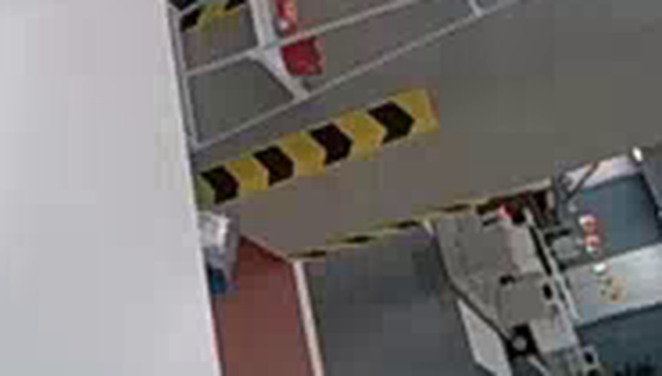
1. At what distance from the camera does the spot at pixel 556,134 appear? Answer in a sentence.
The estimated depth of the spot at pixel 556,134 from the camera is 8.3 ft.
2. Of the spot at pixel 574,259 and the spot at pixel 420,259, which sits deeper in the scene? Answer in a sentence.
Of the spot at pixel 574,259 and the spot at pixel 420,259, the one sitting further away is the spot at pixel 574,259.
3. What's the distance to the spot at pixel 237,94 from the camera position? Answer in a sentence.
The camera depth at the spot at pixel 237,94 is 8.0 ft.
4. Which one is deeper in the image, the spot at pixel 628,109 or the spot at pixel 556,331? Answer in a sentence.
Of the spot at pixel 556,331 and the spot at pixel 628,109, the camera is farther from the spot at pixel 556,331.
